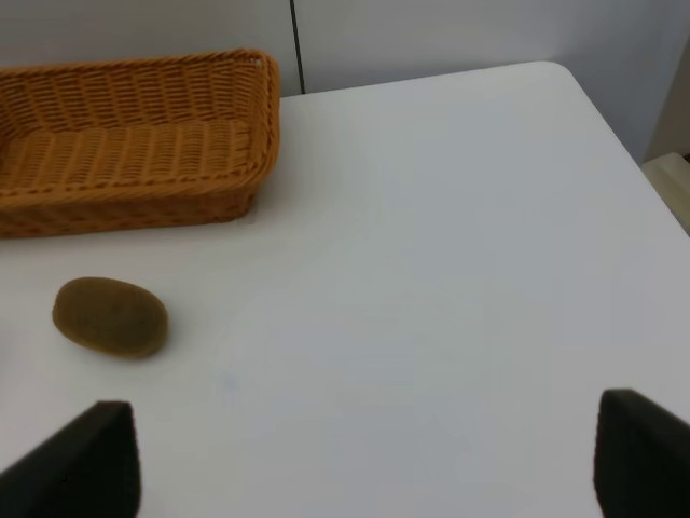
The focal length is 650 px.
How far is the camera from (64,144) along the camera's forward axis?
635 mm

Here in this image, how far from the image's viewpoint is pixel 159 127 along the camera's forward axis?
64.5 centimetres

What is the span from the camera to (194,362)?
0.45 meters

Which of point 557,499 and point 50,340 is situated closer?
point 557,499

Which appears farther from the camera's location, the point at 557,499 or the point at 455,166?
the point at 455,166

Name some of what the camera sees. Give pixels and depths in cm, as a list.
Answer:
- orange-tan basket [129,141]: 63.1 cm

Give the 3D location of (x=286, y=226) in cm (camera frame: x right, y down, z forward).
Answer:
(-4.8, -3.1, 54.3)

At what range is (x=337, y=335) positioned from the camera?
46.0 centimetres

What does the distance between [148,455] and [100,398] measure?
5.9 cm

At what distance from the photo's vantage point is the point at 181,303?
1.610 ft

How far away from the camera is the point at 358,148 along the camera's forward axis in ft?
2.00

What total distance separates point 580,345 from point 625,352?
28 mm

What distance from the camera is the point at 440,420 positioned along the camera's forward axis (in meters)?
0.41

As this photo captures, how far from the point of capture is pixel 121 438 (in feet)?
0.37

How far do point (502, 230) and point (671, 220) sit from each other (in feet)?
0.42

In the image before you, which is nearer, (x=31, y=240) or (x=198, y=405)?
(x=198, y=405)

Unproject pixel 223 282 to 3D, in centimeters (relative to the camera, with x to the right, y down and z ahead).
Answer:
(-9.2, 1.4, 50.3)

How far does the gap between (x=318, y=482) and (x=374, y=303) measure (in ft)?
0.46
